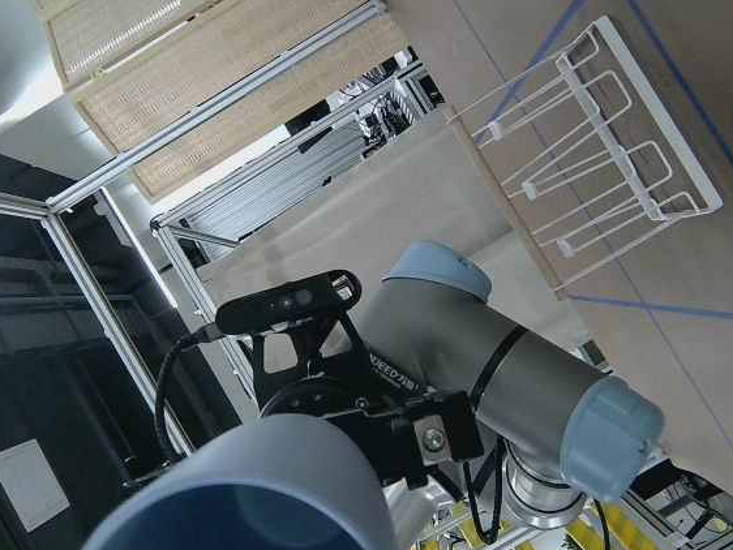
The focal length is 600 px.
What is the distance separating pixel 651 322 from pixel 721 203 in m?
0.405

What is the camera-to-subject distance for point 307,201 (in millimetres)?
1864

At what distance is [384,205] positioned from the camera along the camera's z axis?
1.847 metres

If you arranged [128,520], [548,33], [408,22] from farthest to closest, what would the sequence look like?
1. [408,22]
2. [548,33]
3. [128,520]

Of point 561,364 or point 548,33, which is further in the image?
point 548,33

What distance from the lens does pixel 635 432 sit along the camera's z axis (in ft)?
1.365

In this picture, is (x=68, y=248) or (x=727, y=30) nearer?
(x=727, y=30)

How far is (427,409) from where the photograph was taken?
0.861 feet

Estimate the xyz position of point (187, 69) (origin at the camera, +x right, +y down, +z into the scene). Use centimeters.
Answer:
(-52.1, -59.8, 172.8)

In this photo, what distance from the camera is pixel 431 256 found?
0.492 m

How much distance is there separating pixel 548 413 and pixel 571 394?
0.022 metres

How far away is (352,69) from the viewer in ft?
5.886

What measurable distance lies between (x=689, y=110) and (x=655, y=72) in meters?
0.050

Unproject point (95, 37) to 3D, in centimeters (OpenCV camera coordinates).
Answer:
(-79.1, -69.6, 172.5)

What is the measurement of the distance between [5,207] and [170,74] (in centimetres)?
64.9

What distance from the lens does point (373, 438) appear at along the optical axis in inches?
10.51

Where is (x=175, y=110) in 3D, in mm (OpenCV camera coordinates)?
(-562, -486, 1749)

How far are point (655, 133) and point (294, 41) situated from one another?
1310mm

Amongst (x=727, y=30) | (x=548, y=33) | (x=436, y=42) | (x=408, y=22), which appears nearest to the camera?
(x=727, y=30)

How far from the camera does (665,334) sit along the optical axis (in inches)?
36.95

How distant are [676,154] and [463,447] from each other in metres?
0.502

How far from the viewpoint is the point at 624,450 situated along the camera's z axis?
41.6 cm
